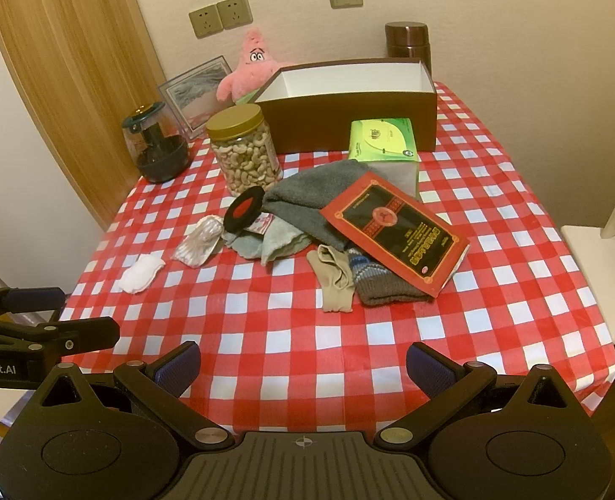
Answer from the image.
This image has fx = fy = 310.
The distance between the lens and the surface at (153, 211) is 572 mm.
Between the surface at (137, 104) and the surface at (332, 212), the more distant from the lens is the surface at (137, 104).
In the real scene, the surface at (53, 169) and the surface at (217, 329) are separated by 468 mm, point to point.
